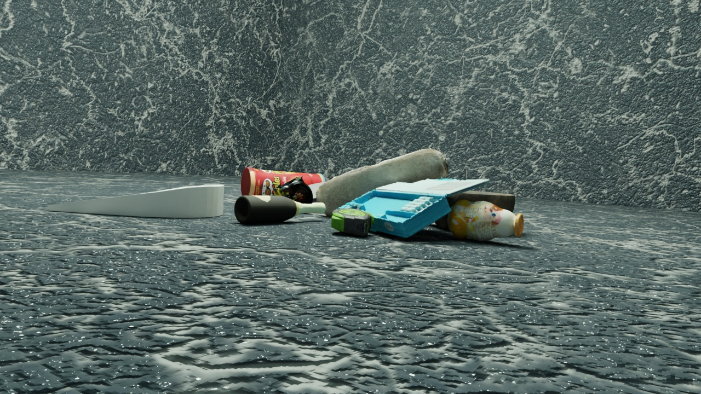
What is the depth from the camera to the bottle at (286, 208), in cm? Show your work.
Edges: (234, 209), (325, 209)
Physical span across the view ≈ 15.9 cm
Span in the image = 325 − 234 = 91 px
Focal length ≈ 500 px
Distance from the camera = focal length × physical span ÷ span in the image = 500 × 15.9 ÷ 91 = 87.4 cm
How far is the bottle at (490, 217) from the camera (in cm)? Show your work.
Edges: (448, 219), (523, 223)
Physical span across the view ≈ 11.7 cm
Span in the image = √((523 − 448)² + (223 − 219)²) = 75 px
Distance from the camera = focal length × physical span ÷ span in the image = 500 × 11.7 ÷ 75 = 78.0 cm
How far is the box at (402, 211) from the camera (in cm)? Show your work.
Edges: (334, 212), (487, 180)
Physical span across the view ≈ 26.4 cm
Span in the image = √((487 − 334)² + (212 − 180)²) = 156 px
Distance from the camera = focal length × physical span ÷ span in the image = 500 × 26.4 ÷ 156 = 84.6 cm
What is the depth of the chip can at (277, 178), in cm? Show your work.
Edges: (240, 180), (325, 180)
Physical span across the view ≈ 22.8 cm
Span in the image = 325 − 240 = 85 px
Distance from the camera = focal length × physical span ÷ span in the image = 500 × 22.8 ÷ 85 = 134.1 cm
